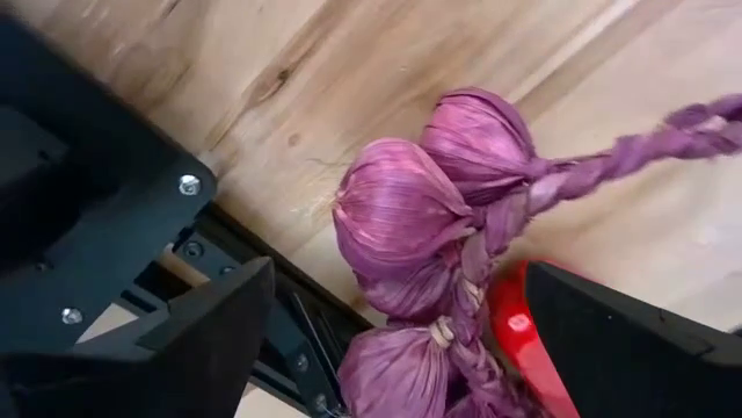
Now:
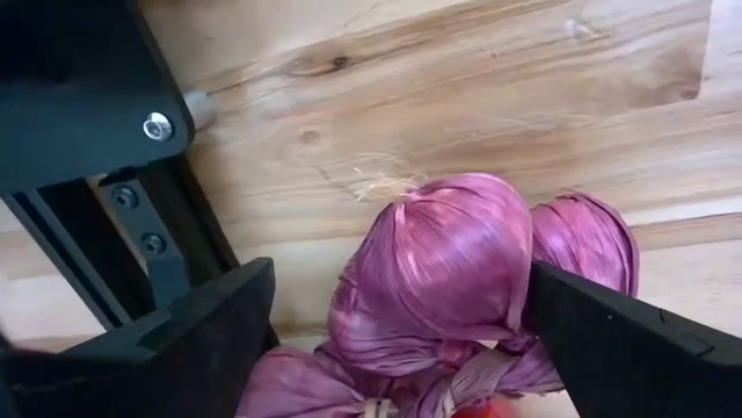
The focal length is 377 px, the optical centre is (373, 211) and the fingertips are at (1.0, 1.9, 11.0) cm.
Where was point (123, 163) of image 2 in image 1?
[178, 228]
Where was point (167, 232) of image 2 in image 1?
[235, 261]
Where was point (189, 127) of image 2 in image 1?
[211, 175]
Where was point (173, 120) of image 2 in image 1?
[198, 175]
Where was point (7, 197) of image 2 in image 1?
[117, 300]
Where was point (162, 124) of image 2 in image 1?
[192, 181]
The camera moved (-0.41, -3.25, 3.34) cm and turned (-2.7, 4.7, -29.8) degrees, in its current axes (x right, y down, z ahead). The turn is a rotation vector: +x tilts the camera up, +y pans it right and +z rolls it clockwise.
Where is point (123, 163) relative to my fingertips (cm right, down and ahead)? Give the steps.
In image 1: (178, 228)
Lens distortion: small
Corrected for the turn = (178, 228) rotated by (2.7, -4.7, 29.8) degrees = (160, 99)
Parallax in y = 99 - 163 = -64 px
Pixels from centre = 99 - 211 = -112 px
Depth = (focal length * move down - pixels from centre * move ahead) / parallax = (377 * (-3.25) - (-112) * 3.34) / (-64) = (-1225.25 - (-374.08)) / (-64) = -851.17 / (-64) = 13.3 cm
Right of the camera = (x - centre x) * depth / focal length = (123 - 373) * 13.3 / 377 = -8.8 cm
Down from the camera = (y - centre y) * depth / focal length = (163 - 211) * 13.3 / 377 = -1.7 cm
From the fingertips = (right, down, depth) - fingertips = (-8.8, -1.7, 13.3) - (1.0, 1.9, 11.0) = (-9.8, -3.6, 2.3) cm
Between the fingers? no
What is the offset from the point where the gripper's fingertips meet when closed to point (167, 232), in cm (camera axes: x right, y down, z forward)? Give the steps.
In image 1: (235, 261)
Lens distortion: small
Corrected for the turn = (235, 261) rotated by (2.7, -4.7, 29.8) degrees = (198, 160)
Parallax in y = 160 - 232 = -72 px
Pixels from centre = 160 - 211 = -51 px
Depth = (focal length * move down - pixels from centre * move ahead) / parallax = (377 * (-3.25) - (-51) * 3.34) / (-72) = (-1225.25 - (-170.34)) / (-72) = -1054.91 / (-72) = 14.7 cm
Right of the camera = (x - centre x) * depth / focal length = (167 - 373) * 14.7 / 377 = -8.0 cm
Down from the camera = (y - centre y) * depth / focal length = (232 - 211) * 14.7 / 377 = 0.8 cm
From the fingertips = (right, down, depth) - fingertips = (-8.0, 0.8, 14.7) - (1.0, 1.9, 11.0) = (-9.0, -1.1, 3.7) cm
Between the fingers? no
